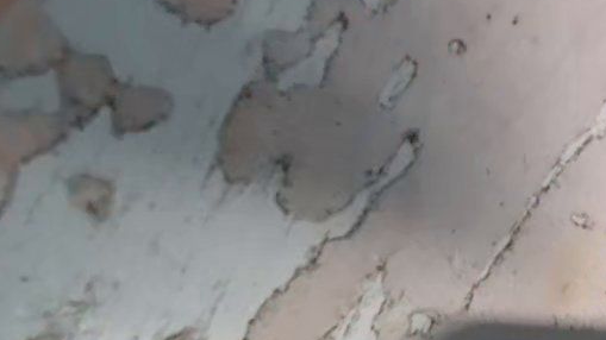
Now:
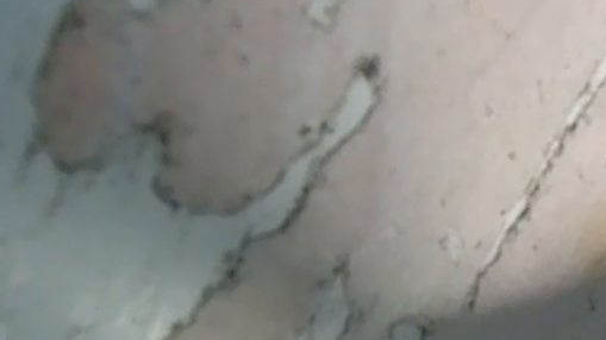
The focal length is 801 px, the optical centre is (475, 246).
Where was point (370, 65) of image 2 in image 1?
[413, 135]
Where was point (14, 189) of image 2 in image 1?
[200, 190]
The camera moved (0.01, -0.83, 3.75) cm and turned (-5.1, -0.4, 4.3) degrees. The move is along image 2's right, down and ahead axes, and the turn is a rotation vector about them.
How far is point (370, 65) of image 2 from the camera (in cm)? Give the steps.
Match in image 1: (413, 135)
Lens distortion: small, but non-square pixels can throw off triangulation
Estimated depth ~ 7.3 cm
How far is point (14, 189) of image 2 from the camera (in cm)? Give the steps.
Match in image 1: (200, 190)
Lens distortion: small
With the camera's turn undone = (200, 190) rotated by (5.1, 0.4, -4.3) degrees = (198, 139)
Disparity in x = 198 - 14 = 184 px
Pixels from centre = 198 - 475 = -277 px
Depth = (focal length * move right - pixels from centre * move ahead) / disparity = (801 * 0.01 - (-277) * 3.75) / 184 = (8.01 - (-1038.75)) / 184 = 1046.76 / 184 = 5.7 cm
